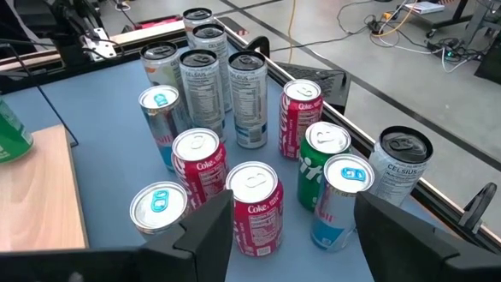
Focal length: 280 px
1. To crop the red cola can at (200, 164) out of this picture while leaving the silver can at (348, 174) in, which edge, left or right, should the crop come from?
left
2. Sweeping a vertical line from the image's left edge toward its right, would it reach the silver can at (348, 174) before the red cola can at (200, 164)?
no
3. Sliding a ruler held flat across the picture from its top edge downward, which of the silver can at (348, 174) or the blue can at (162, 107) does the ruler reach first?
the blue can
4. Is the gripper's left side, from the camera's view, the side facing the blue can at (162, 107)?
yes
